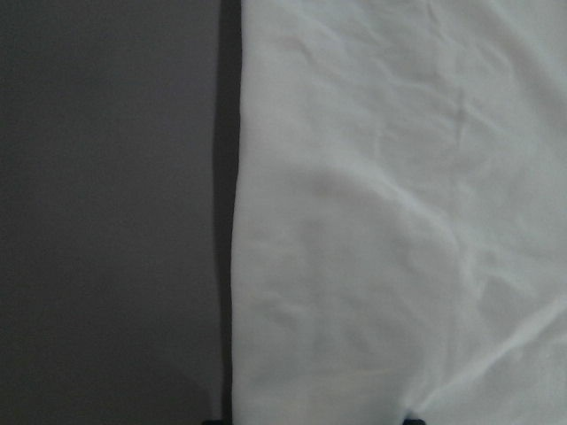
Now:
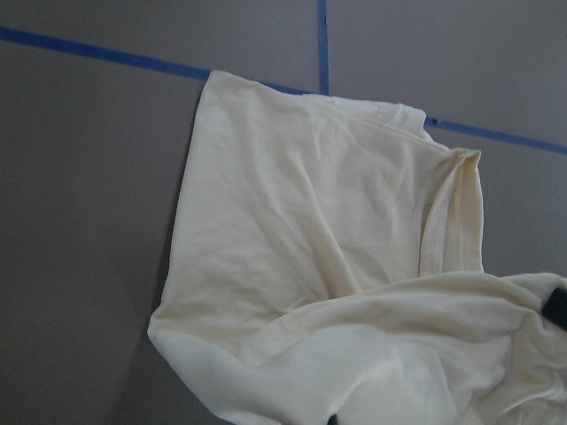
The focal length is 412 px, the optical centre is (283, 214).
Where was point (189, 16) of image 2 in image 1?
out of view
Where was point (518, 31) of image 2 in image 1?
out of view
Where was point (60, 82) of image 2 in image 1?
out of view
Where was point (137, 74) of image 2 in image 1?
out of view
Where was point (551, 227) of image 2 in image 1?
out of view
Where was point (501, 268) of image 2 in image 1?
out of view
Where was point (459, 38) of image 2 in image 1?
out of view
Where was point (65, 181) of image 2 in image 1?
out of view
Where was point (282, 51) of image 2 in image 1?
out of view
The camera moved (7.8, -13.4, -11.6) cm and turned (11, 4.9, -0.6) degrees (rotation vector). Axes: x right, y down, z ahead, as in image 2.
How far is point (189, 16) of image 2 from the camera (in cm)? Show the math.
In image 1: out of view, so can't triangulate
Estimated depth ≈ 38.8 cm
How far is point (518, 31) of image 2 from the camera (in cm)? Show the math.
In image 1: out of view, so can't triangulate
Estimated depth ≈ 53.4 cm
